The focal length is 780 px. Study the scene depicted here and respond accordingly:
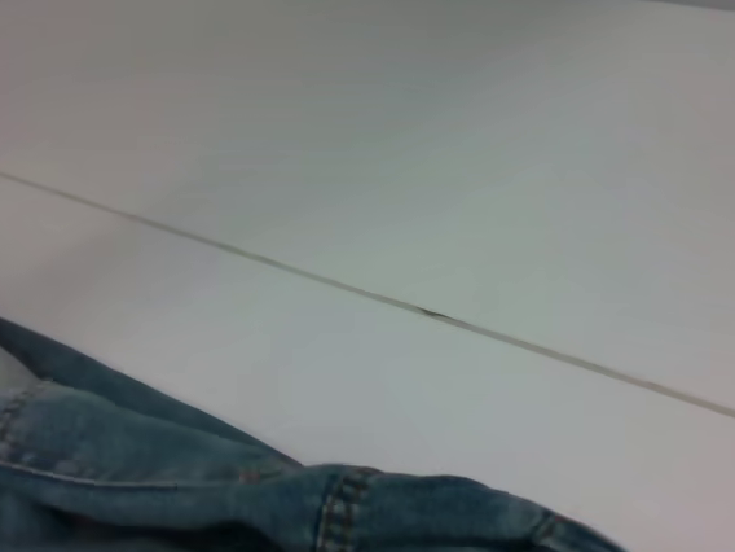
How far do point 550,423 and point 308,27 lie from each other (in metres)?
0.549

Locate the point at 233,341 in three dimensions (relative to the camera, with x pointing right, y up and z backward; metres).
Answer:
(-0.065, -0.032, -0.386)

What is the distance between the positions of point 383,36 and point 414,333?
0.436m

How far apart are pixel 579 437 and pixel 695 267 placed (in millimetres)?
146

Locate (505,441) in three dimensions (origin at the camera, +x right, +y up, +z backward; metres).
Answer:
(0.057, -0.068, -0.323)

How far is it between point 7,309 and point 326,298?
16.7cm

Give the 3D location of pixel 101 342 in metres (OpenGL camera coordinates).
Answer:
(-0.130, -0.033, -0.391)

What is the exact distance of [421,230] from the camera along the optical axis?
462 mm

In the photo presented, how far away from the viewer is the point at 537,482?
0.305 m

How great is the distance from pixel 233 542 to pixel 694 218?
32.3 centimetres

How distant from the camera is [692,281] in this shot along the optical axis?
0.406 m

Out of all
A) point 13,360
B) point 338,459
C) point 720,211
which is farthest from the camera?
point 720,211

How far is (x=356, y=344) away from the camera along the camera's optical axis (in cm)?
37.9

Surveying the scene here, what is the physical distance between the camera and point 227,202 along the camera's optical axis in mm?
500

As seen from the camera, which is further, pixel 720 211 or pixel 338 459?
pixel 720 211

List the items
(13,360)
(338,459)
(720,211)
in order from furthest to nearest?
(720,211)
(13,360)
(338,459)

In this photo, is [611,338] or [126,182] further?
[126,182]

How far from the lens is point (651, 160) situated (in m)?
0.518

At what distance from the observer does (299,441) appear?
329mm

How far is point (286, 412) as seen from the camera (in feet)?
1.127

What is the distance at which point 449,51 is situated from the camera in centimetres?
70.3

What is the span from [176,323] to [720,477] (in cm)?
25.9

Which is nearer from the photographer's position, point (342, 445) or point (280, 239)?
point (342, 445)
